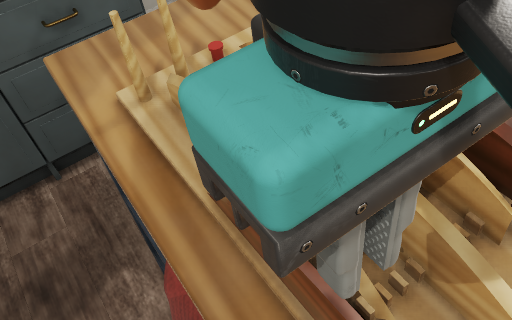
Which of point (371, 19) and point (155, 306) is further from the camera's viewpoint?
point (155, 306)

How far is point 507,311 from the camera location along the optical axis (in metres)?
0.24

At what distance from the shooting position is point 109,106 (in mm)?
459

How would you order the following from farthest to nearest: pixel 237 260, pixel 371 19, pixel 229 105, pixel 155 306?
1. pixel 155 306
2. pixel 237 260
3. pixel 229 105
4. pixel 371 19

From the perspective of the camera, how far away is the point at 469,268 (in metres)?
0.25

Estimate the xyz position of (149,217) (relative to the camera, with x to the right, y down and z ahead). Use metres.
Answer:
(-0.081, 0.044, 0.361)

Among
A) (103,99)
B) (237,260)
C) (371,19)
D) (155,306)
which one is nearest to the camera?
(371,19)

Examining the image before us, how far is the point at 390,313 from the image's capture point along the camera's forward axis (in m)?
0.28

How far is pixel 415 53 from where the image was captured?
102 millimetres

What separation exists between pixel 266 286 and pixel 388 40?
0.24 m

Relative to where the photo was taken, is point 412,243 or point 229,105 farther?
point 412,243

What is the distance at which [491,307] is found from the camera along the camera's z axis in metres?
0.25

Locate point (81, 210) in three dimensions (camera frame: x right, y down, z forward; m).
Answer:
(-0.565, 0.163, 1.531)

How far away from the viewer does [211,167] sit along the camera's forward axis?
14.3 centimetres

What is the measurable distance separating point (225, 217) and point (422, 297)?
141mm

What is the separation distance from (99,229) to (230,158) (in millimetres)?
1453

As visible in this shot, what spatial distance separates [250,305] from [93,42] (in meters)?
0.38

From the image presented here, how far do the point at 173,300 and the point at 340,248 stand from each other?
1.396 feet

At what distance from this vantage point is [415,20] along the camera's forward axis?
0.09m

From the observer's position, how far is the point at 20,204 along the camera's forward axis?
5.187 feet

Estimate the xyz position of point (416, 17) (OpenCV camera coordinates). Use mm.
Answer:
(31, -27, 91)

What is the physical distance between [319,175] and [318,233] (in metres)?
0.03

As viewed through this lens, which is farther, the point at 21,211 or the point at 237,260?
the point at 21,211
